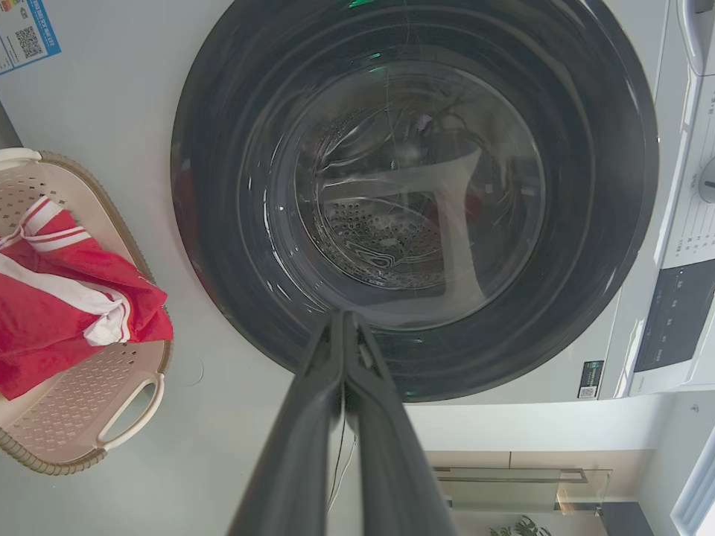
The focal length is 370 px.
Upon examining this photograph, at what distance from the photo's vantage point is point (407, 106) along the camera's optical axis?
14.86 inches

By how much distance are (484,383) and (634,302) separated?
18.3 centimetres

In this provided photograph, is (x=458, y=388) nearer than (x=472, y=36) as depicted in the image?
No

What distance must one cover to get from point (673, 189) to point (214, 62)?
17.09 inches

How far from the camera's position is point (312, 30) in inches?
12.36

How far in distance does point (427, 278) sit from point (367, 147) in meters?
0.17

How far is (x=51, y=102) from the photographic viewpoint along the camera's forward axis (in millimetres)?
373

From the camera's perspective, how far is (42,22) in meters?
0.34

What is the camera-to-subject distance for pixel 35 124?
15.10 inches

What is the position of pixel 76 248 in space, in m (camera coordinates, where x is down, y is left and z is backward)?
(-0.021, 0.297, -0.374)

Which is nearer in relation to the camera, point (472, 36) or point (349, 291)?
point (472, 36)

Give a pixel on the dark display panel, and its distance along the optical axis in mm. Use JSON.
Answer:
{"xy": [679, 313], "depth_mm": 397}

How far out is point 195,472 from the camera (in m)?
0.71

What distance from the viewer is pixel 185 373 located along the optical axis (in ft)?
1.69

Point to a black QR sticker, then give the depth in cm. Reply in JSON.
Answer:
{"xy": [590, 379], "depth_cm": 44.3}

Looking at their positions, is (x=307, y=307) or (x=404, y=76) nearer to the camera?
(x=404, y=76)

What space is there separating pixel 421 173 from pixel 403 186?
24mm

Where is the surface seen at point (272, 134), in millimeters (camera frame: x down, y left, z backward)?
(-134, 85, -372)

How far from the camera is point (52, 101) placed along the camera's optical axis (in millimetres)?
372
